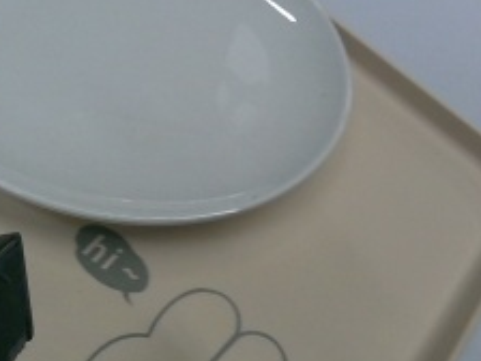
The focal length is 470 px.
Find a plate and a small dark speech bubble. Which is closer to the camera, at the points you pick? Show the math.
Plate: pixel (129, 87), depth ≈ 21.4 cm
Small dark speech bubble: pixel (110, 261), depth ≈ 17.0 cm
Comparison: 17.0 < 21.4
Closer to the camera: small dark speech bubble
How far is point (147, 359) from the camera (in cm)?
15.5
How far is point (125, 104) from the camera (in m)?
0.208
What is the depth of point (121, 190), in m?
0.185
